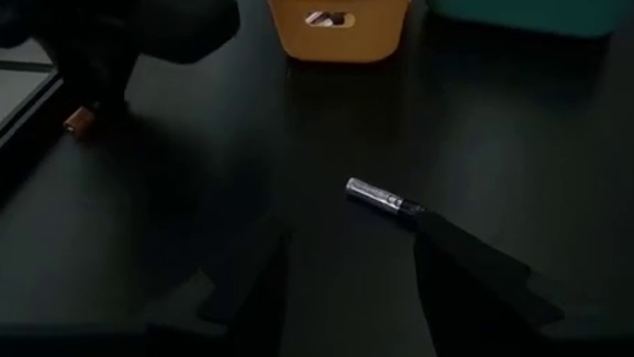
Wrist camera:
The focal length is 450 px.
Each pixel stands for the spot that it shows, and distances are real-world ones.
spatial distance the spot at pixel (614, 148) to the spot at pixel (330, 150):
16.1 cm
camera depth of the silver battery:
23.8 cm
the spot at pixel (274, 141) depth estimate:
28.5 cm
